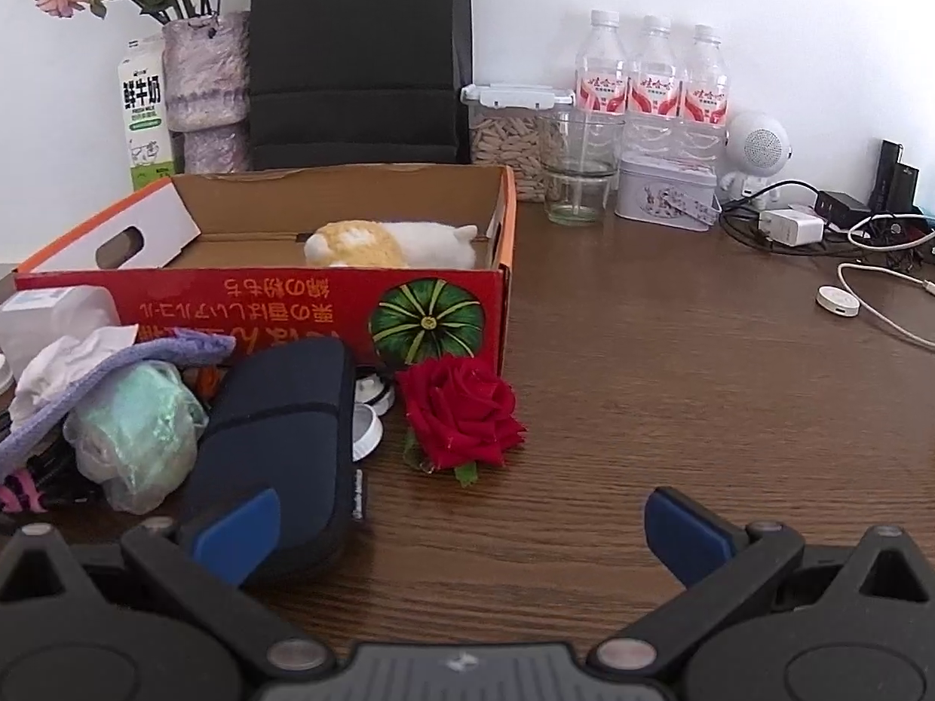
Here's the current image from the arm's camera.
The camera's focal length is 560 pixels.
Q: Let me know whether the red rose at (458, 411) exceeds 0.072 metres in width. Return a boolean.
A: False
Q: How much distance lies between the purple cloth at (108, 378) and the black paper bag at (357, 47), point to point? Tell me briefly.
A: About 0.488 metres.
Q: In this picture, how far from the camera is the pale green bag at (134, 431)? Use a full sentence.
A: The camera is 0.199 metres from the pale green bag at (134, 431).
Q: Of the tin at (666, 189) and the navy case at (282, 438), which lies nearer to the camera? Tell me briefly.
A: The navy case is closer to the camera.
